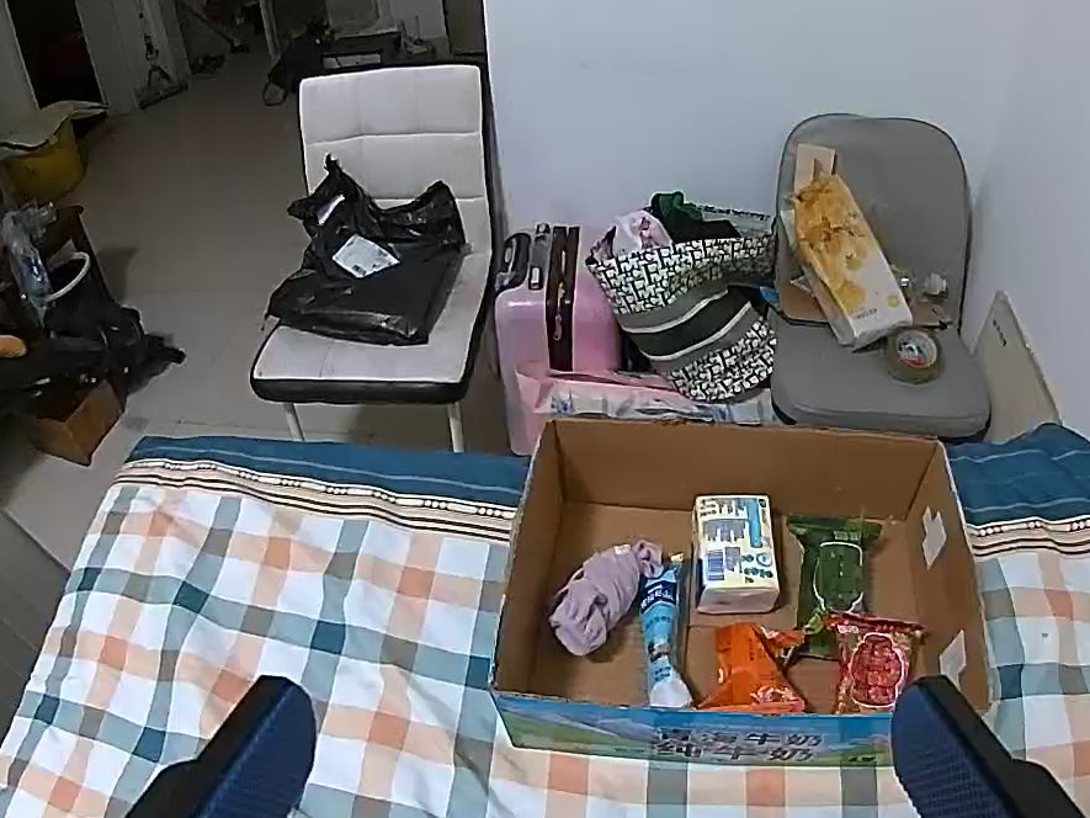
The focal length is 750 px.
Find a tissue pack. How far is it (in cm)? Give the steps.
Position in the image: (732, 553)
Edge pixels: (694, 557), (777, 553)
Apparent size = √((777 − 694)² + (557 − 553)²) = 83 px
Actual size ≈ 6.6 cm
Depth = focal length × actual size ÷ apparent size = 750 × 6.6 ÷ 83 = 59.6 cm
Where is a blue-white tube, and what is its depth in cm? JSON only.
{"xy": [662, 633], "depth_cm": 54.8}
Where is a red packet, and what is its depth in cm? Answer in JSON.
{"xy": [873, 660], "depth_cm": 50.8}
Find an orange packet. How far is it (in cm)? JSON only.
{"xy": [748, 670], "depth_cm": 50.3}
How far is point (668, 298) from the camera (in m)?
1.202
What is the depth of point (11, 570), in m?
0.791
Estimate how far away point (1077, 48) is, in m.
0.806
